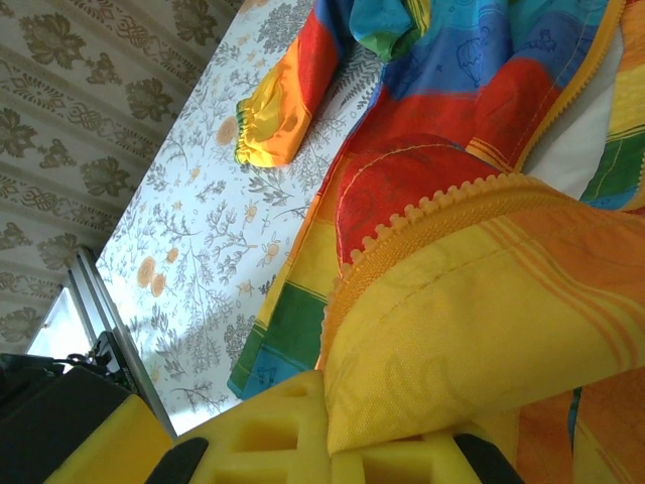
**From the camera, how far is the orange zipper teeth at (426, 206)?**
roughly 7.5 cm

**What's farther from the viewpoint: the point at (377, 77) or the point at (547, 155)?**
the point at (377, 77)

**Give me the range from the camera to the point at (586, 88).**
roughly 22.0 cm

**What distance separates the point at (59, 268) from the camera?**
roughly 63.8 cm

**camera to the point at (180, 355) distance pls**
roughly 39.6 cm

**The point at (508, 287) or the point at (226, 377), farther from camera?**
the point at (226, 377)

